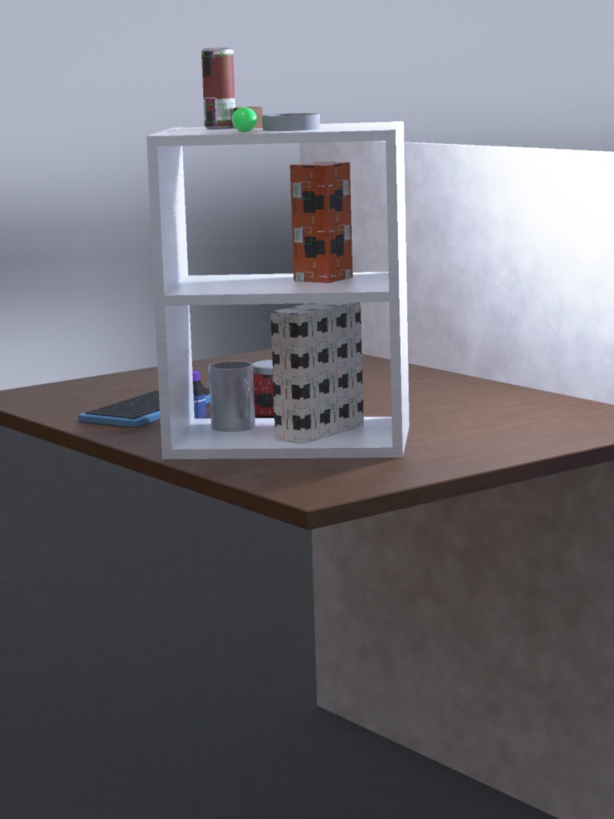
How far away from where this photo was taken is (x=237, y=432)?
3145 mm

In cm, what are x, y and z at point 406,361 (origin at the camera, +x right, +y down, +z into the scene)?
(17.2, -8.4, 315.5)

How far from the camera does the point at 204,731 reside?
415.9cm

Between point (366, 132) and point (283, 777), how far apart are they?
5.194 feet

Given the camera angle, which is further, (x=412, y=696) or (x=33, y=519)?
(x=33, y=519)

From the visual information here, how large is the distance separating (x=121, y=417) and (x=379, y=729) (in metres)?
1.178

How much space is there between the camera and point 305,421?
9.963ft

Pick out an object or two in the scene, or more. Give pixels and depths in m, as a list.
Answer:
- can (218, 87): 3.048 m
- ball (244, 119): 2.934 m

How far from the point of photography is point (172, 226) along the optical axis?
10.038ft

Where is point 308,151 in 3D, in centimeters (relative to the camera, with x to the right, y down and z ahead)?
(0.3, -56.6, 400.5)

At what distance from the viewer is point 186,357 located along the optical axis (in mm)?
3190

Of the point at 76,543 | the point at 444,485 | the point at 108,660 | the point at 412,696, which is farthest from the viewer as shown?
the point at 76,543

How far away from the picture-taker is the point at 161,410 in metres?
3.020

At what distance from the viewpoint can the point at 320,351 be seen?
3049 mm

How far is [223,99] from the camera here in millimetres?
3053

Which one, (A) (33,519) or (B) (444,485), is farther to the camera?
(A) (33,519)

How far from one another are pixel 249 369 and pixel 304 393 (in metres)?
0.158

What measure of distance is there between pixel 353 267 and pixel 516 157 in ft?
1.895
